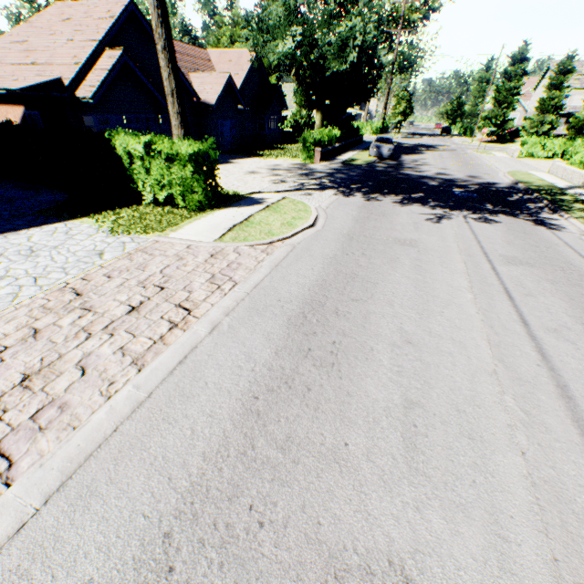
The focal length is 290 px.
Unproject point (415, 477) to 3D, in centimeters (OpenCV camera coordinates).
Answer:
(128, 193, 303)

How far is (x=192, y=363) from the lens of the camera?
13.8 feet

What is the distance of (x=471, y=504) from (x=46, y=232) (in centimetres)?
1077

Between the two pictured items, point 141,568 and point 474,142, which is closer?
point 141,568

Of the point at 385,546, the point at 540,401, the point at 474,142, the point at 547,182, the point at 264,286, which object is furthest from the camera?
the point at 474,142

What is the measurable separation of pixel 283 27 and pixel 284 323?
24773 mm

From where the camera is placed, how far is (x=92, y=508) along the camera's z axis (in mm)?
2670

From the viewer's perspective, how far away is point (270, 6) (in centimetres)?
2328

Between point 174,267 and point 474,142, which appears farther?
point 474,142

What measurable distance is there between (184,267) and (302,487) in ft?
16.8

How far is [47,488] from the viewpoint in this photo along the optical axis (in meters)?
2.78

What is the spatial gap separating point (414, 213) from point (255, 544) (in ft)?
37.3

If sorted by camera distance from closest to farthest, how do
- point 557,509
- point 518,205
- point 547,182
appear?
point 557,509 → point 518,205 → point 547,182

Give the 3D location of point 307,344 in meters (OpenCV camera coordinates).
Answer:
(0.24, 0.84, 4.66)

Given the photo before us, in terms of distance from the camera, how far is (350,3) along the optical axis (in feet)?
78.7

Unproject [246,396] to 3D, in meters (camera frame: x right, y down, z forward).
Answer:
(-0.58, 1.35, 3.78)

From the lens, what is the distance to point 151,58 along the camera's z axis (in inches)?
701

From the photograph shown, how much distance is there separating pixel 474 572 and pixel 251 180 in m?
15.6

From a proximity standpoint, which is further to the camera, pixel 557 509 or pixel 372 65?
pixel 372 65

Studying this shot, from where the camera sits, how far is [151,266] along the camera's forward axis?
6.59 metres

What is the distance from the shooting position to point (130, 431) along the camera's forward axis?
3314mm

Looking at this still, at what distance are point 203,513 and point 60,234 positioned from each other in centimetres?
851

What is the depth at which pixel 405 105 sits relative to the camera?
4509 cm
